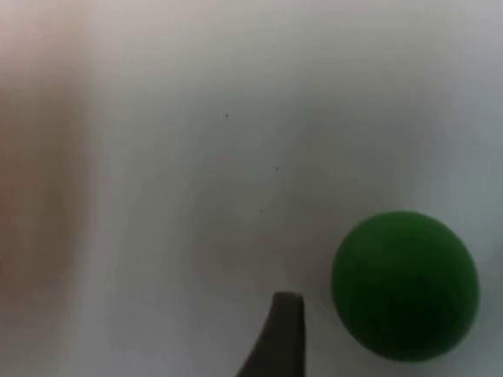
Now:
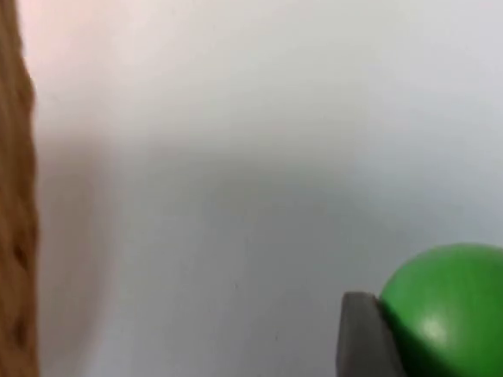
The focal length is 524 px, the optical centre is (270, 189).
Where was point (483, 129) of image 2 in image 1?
out of view
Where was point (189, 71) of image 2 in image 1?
out of view
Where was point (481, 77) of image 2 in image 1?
out of view
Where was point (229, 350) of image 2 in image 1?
[229, 198]
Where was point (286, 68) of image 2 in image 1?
out of view
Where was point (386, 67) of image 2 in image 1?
out of view
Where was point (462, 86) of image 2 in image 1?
out of view
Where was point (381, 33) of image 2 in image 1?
out of view
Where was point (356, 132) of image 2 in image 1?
out of view
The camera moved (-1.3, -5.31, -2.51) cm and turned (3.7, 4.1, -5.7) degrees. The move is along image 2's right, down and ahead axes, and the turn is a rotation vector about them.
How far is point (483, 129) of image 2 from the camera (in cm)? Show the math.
In image 1: out of view, so can't triangulate
Depth by eye ≈ 22.4 cm
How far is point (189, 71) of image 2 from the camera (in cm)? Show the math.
In image 1: out of view, so can't triangulate
Depth by eye ≈ 22.8 cm
